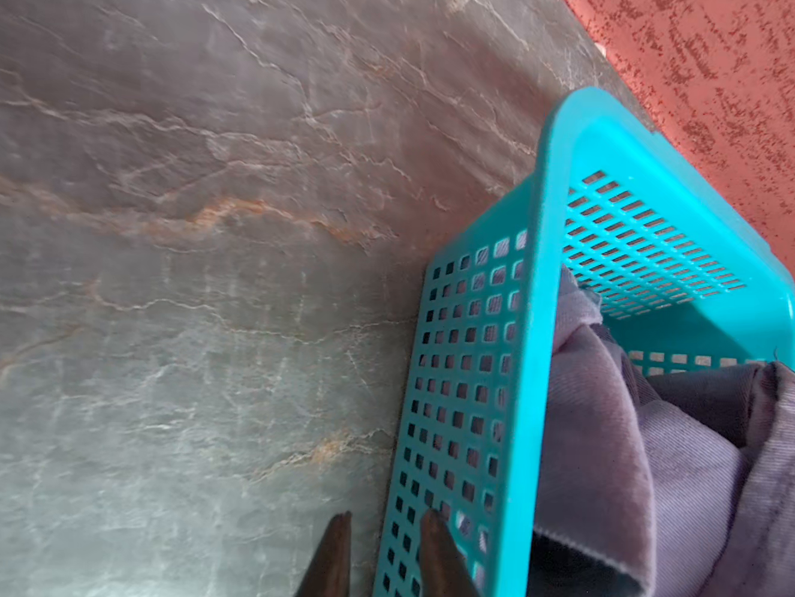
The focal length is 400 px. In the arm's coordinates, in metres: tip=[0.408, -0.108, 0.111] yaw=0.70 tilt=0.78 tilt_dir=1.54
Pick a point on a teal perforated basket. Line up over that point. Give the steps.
Teal perforated basket: at (616, 209)
Where the gripper would land: (262, 443)
Offset right in the picture ≈ 0.140 m
Offset up in the picture ≈ 0.099 m
Picture right, in the arm's axes = (cos(yaw), sin(yaw)) = (cos(0.70), sin(0.70)) = (0.765, 0.644)
Picture up, in the arm's axes = (-sin(yaw), cos(yaw)) = (-0.644, 0.765)
Move = offset right * picture right + offset up * picture up = 0.140 * (0.765, 0.644) + 0.099 * (-0.644, 0.765) = (0.043, 0.166) m
New position = tip + move = (0.408, -0.108) + (0.043, 0.166) = (0.451, 0.058) m
Length of the move = sqrt(0.043^2 + 0.166^2) = 0.171 m
Lined up already (within 0.02 m)? 0.171 >= 0.02, so no
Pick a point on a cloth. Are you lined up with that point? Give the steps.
Cloth: at (720, 544)
Where the gripper would land: (262, 443)
Offset right in the picture ≈ 0.165 m
Offset up in the picture ≈ -0.041 m
Picture right, in the arm's axes = (cos(yaw), sin(yaw)) = (cos(0.70), sin(0.70)) = (0.765, 0.644)
Picture up, in the arm's axes = (-sin(yaw), cos(yaw)) = (-0.644, 0.765)
Move = offset right * picture right + offset up * picture up = 0.165 * (0.765, 0.644) + (-0.041) * (-0.644, 0.765) = (0.153, 0.075) m
New position = tip + move = (0.408, -0.108) + (0.153, 0.075) = (0.561, -0.033) m
Length of the move = sqrt(0.153^2 + 0.075^2) = 0.170 m
Lined up (within 0.02 m)? 0.170 >= 0.02, so no
